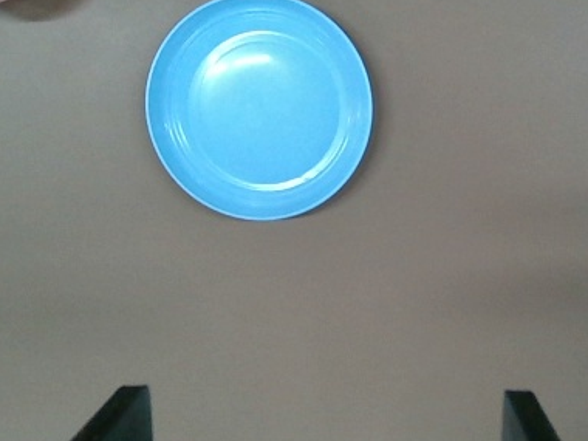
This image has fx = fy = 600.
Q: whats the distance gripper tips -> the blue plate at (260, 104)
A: 41.0 centimeters
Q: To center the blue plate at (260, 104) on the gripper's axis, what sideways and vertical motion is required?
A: left 8.6 centimeters; up 8.9 centimeters
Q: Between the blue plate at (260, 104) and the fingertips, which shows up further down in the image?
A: the fingertips
